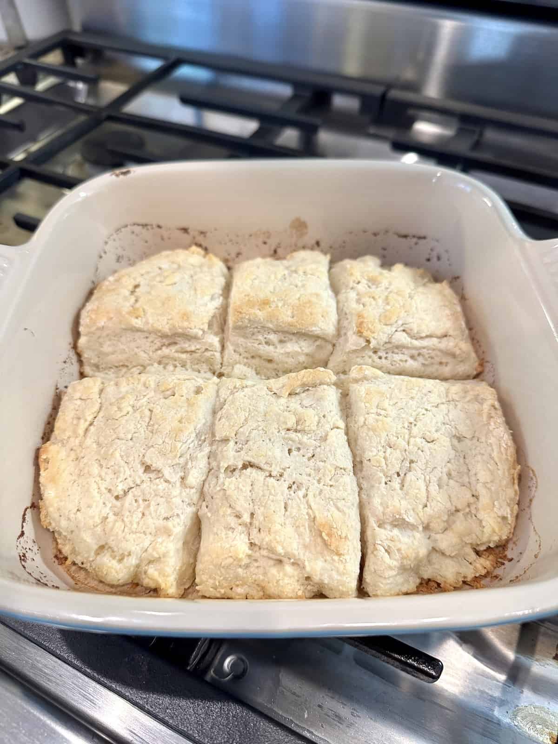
please estimate depth for the stove burner located at [111, 147]
43.0 cm

Distance of the baked biscuit located at [278, 494] from camera < 10 cm? Return a boolean.
False

Estimate how far from the lens the spot at pixel [371, 181] is.
34.6 cm

Not the pixel distance, the real one: how far is the stove burner located at [111, 147] from the baked biscuit located at [278, 494]?
27.5 cm

Depth reading at the spot at pixel [475, 432]?
29.2 cm

What's the z-distance of the spot at pixel [74, 16] from the camera?
52.3 cm

Less than 20 cm between the lens and the spot at pixel [48, 304]? Return a boolean.
False

The spot at pixel [48, 304] is how far from the spot at pixel [371, 181]?
17.4 cm

